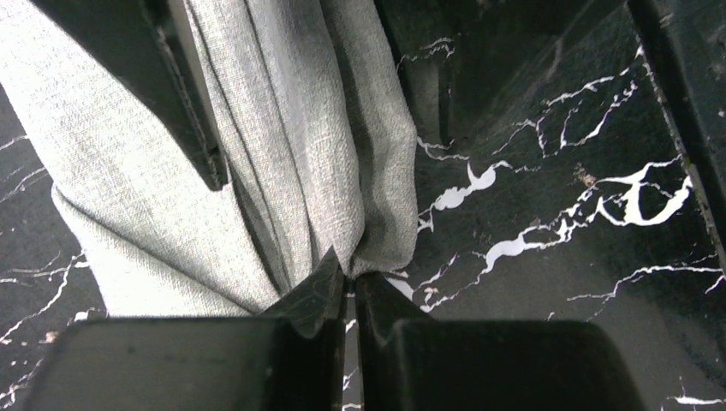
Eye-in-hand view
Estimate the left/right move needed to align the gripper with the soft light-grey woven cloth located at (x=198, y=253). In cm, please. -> left 6.8 cm
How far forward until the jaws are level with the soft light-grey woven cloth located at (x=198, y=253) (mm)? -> 8 mm
